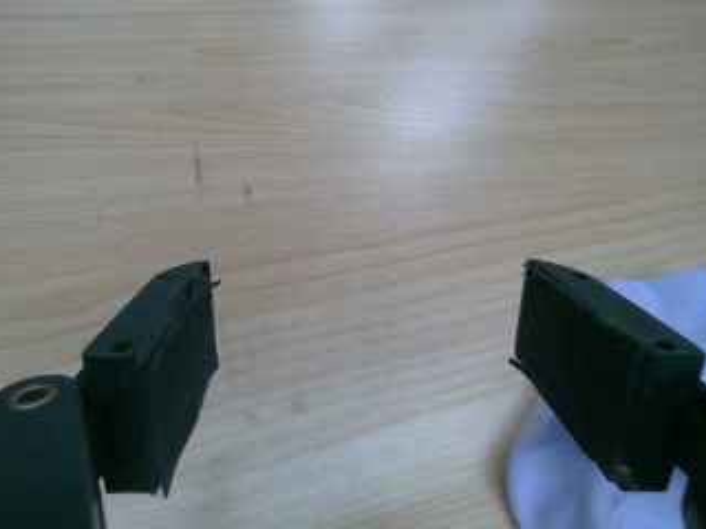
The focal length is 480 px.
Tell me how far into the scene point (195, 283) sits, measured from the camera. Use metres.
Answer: 0.090 metres or so.
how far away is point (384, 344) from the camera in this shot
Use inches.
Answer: It's 7.0 inches away.
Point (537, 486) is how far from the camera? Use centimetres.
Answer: Approximately 15.4 centimetres.
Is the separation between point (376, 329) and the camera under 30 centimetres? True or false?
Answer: True
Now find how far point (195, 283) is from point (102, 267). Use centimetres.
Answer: I get 10.5 centimetres.
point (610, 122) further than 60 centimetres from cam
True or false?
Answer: False
